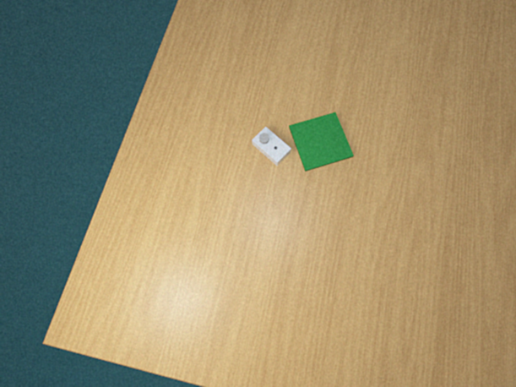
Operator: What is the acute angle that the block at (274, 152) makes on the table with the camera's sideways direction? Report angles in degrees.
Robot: 44°
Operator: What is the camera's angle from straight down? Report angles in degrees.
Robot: 15°
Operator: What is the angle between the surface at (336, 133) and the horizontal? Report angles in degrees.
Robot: 0°
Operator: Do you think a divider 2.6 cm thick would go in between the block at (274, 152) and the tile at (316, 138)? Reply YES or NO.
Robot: NO
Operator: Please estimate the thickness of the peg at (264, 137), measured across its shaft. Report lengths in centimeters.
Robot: 2.0 cm
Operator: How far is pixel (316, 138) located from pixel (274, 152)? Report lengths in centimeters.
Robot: 9.1 cm
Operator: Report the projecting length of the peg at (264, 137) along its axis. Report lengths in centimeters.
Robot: 1.0 cm
